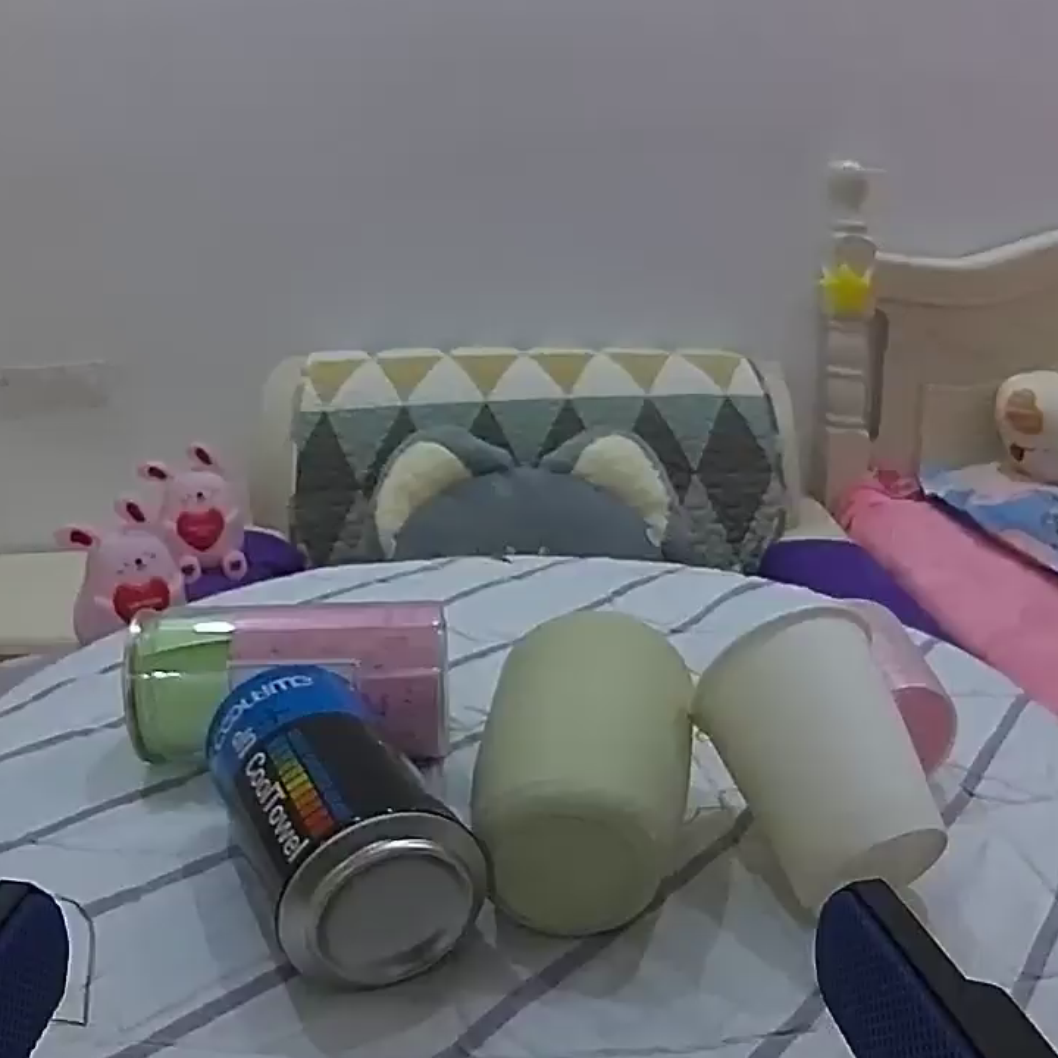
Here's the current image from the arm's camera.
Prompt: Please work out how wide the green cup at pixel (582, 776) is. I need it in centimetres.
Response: 6.7

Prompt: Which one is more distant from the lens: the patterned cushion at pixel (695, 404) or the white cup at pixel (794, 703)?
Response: patterned cushion

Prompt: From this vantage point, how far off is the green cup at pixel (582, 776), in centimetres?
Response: 25.9

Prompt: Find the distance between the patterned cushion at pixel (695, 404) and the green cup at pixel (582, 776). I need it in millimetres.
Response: 998

